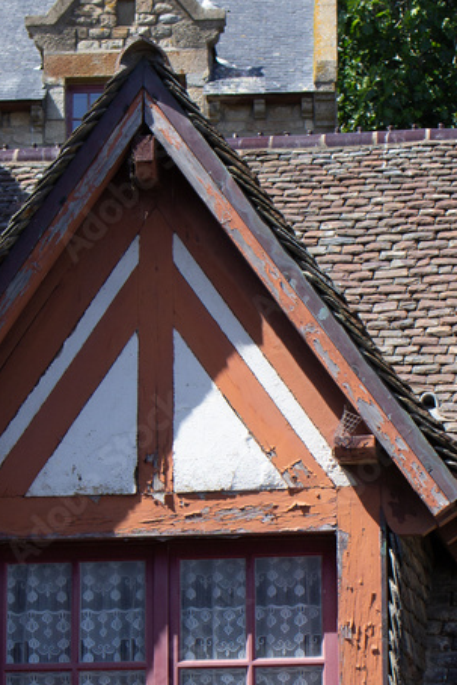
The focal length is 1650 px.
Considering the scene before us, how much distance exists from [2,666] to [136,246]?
185 centimetres

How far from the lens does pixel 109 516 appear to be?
662 centimetres

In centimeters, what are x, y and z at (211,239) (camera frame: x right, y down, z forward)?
(-7, -43, 699)

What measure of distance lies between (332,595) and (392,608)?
0.81ft

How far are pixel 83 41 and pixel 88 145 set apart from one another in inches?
506

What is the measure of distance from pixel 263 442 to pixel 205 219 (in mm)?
1012

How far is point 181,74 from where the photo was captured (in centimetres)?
1879

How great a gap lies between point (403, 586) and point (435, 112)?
1938 cm

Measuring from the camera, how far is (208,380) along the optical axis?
6781mm

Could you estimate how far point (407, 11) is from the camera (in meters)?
25.9

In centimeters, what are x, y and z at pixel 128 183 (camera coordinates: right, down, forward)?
(-42, -67, 709)

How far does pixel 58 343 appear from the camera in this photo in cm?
693

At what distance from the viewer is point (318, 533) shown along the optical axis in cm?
651

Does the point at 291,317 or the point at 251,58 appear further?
the point at 251,58

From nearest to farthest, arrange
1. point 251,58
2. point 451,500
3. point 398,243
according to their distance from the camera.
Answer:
point 451,500 → point 398,243 → point 251,58

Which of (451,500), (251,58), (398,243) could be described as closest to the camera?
(451,500)

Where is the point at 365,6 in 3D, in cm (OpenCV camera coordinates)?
(205, -500, 2519)

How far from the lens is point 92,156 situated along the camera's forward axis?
6904 mm

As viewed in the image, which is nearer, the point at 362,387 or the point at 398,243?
the point at 362,387

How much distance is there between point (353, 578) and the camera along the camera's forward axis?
6.41 metres

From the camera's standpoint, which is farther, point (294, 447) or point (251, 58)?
point (251, 58)

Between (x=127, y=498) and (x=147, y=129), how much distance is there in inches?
61.4

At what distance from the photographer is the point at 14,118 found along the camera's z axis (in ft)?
63.5
